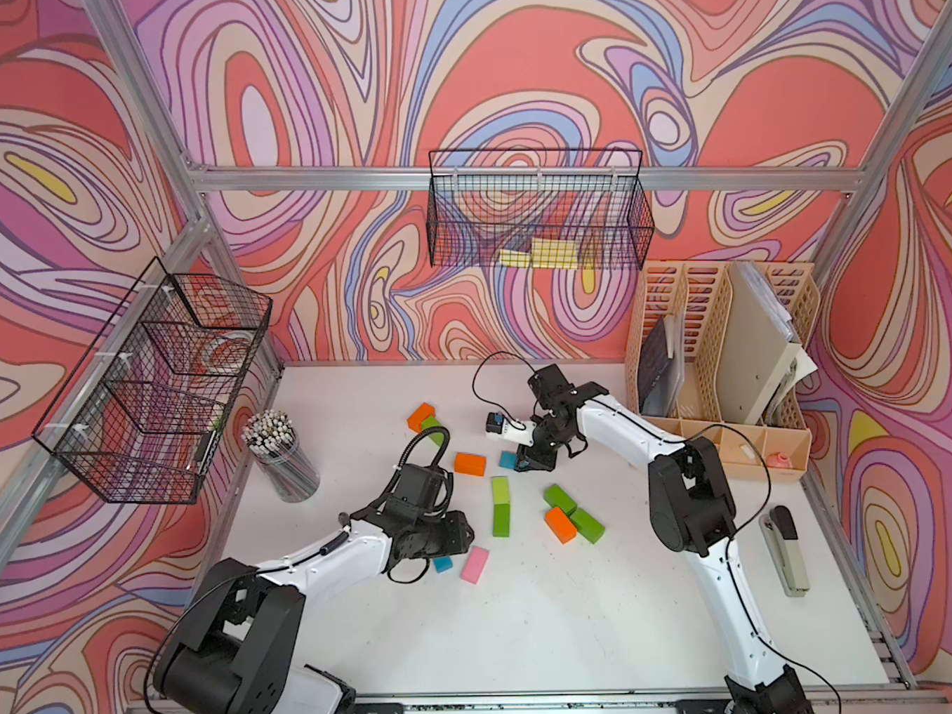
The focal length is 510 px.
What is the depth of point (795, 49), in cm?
78.3
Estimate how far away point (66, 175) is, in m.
0.67
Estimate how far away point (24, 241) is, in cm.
60.9
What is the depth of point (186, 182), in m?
0.89
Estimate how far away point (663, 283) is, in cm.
111.8
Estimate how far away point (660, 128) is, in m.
0.88
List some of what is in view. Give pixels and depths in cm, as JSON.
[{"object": "green block", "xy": [500, 514], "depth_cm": 97.4}, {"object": "grey stapler", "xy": [779, 527], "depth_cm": 91.3}, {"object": "pink block", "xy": [476, 559], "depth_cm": 92.0}, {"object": "green block", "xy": [555, 496], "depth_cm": 98.8}, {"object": "white folder in organizer", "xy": [761, 357], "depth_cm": 88.3}, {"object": "green block", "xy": [590, 529], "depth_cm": 93.9}]
